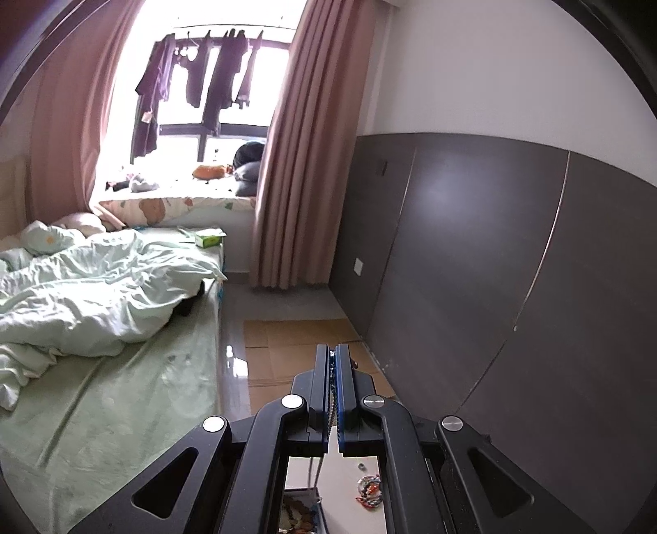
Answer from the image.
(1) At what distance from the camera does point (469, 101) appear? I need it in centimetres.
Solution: Approximately 67.8 cm
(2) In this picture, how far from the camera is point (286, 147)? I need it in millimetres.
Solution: Approximately 1339 mm
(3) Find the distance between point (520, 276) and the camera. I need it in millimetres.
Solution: Approximately 583 mm
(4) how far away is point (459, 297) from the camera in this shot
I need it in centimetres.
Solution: Approximately 81.9 cm
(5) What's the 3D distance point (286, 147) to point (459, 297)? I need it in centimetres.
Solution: Approximately 124.5 cm
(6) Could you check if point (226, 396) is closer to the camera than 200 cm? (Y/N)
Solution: Y
